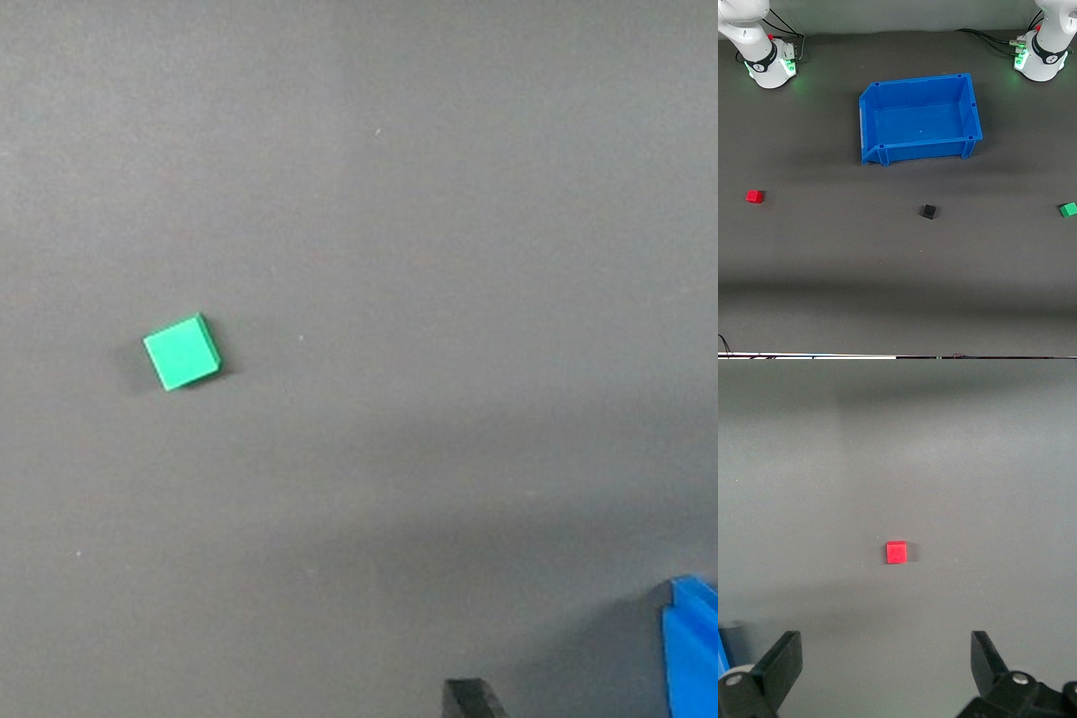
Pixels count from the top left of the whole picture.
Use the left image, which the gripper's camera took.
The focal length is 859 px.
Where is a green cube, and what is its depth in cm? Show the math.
Location: (180, 351)
Edges: (154, 366), (215, 341)
Apparent span = √((215 − 154)² + (366 − 341)²) = 66 px
True span ≈ 4.3 cm
Distance from the camera = focal length × true span ÷ apparent span = 859 × 4.3 ÷ 66 = 56.0 cm
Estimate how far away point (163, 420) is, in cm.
56.9
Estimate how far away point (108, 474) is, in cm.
57.7
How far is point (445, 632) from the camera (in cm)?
59.5
